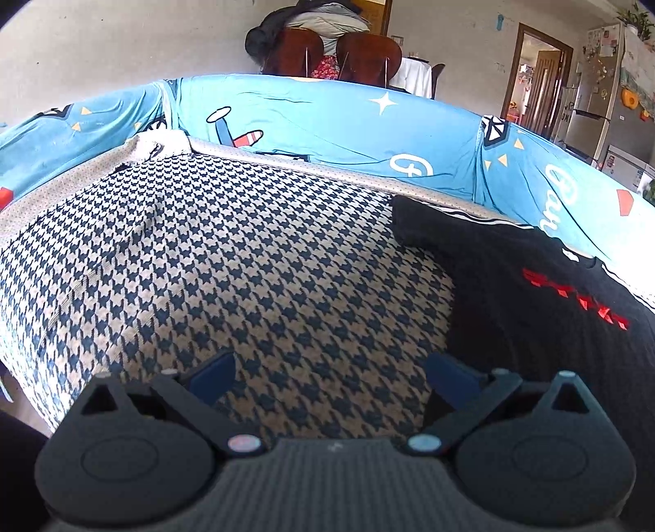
Need to know how much deeper point (331, 73) is than the blue sheet @ (328, 131).
a: 241 millimeters b: 915 millimeters c: 124 millimeters d: 470 millimeters
Answer:
b: 915 millimeters
Need to know how much deeper point (464, 52) is than the checked cover @ (213, 262).
a: 4263 millimeters b: 7096 millimeters c: 2560 millimeters
Answer:
c: 2560 millimeters
Need to know how much deeper point (491, 222) is than point (233, 309).
a: 299 millimeters b: 177 millimeters
Answer:
b: 177 millimeters
Need to know how much deeper point (422, 34) is than point (401, 148).
a: 1130 millimeters b: 2410 millimeters
Answer:
b: 2410 millimeters
